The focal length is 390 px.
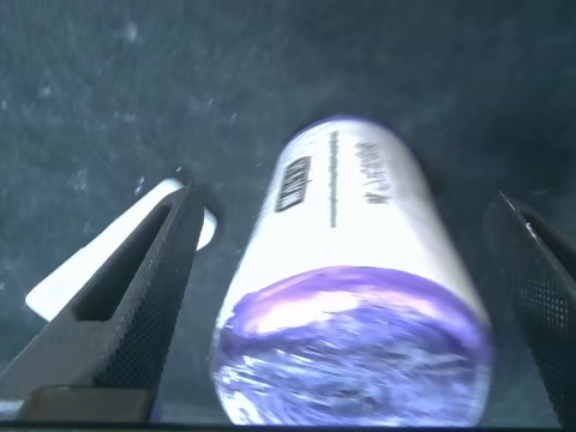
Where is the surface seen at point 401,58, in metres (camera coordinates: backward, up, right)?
(-0.149, 0.061, 0.044)

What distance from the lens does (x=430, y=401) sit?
79 mm

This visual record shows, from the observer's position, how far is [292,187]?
0.387 feet

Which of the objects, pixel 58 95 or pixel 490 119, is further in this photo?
pixel 58 95

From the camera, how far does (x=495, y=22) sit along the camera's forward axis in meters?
0.137

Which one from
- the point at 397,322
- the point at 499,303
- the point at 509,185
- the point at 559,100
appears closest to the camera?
the point at 397,322

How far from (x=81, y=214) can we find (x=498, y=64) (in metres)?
0.210

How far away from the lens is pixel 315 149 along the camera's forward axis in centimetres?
13.9

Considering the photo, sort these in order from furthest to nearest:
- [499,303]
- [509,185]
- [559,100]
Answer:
1. [499,303]
2. [509,185]
3. [559,100]

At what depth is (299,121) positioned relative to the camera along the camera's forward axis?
169 millimetres

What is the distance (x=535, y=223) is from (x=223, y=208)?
5.45 inches

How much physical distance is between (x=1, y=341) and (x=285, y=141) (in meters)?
0.253

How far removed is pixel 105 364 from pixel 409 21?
14.4cm

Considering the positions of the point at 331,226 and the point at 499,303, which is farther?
the point at 499,303

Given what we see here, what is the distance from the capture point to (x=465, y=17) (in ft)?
0.452

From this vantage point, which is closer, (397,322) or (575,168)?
(397,322)

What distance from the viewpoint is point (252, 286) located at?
83mm

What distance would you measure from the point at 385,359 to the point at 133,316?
0.052 metres

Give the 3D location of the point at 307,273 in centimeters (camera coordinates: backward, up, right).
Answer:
(-7.8, -1.1, 0.4)

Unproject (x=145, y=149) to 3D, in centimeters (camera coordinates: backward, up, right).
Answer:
(-18.7, 3.1, -6.6)

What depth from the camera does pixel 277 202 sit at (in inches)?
4.52

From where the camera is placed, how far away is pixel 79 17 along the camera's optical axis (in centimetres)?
16.1

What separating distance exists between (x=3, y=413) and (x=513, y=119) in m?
0.180
